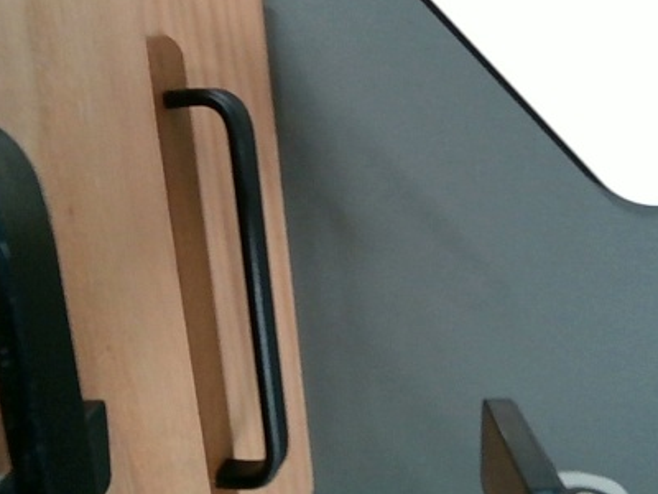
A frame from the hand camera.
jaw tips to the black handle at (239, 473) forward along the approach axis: 10.5 centimeters
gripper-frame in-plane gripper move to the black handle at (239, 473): 2.9 centimeters to the left and 8.0 centimeters down
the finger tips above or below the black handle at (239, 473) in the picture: above
